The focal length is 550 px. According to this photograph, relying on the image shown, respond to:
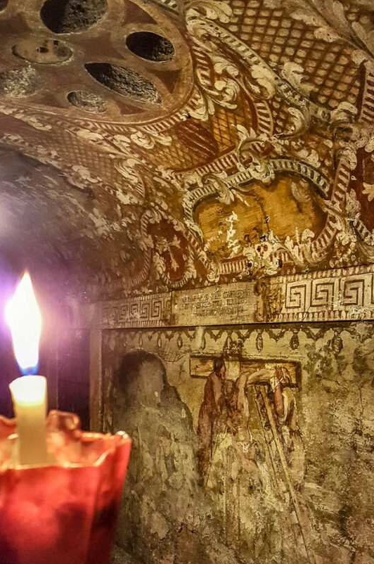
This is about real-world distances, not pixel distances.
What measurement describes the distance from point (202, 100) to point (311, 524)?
2.70m

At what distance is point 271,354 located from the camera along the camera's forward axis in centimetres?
375

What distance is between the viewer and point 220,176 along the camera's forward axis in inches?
150

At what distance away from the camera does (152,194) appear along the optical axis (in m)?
4.51

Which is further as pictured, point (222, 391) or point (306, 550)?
point (222, 391)

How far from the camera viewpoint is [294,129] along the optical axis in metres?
3.07

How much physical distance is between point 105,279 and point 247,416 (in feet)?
8.83

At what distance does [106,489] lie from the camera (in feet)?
2.16

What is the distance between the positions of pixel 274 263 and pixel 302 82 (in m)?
1.30

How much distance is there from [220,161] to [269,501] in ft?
7.72

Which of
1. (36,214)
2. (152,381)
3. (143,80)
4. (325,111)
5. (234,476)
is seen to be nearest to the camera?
(325,111)

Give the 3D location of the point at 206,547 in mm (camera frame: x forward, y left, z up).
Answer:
(4366, -157, -2151)

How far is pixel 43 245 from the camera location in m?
6.79

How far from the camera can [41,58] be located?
10.8 feet

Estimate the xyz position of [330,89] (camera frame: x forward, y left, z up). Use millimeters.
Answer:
(2710, -696, 931)

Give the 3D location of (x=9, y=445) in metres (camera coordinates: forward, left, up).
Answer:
(0.77, 0.26, -0.24)

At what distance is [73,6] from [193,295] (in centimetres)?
242

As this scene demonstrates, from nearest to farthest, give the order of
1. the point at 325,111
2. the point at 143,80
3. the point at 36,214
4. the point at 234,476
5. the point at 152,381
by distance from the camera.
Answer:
1. the point at 325,111
2. the point at 143,80
3. the point at 234,476
4. the point at 152,381
5. the point at 36,214

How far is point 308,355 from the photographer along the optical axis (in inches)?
136

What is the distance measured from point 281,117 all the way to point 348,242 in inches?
31.4

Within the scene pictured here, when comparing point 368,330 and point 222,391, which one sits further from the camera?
point 222,391

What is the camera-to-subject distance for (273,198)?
140 inches
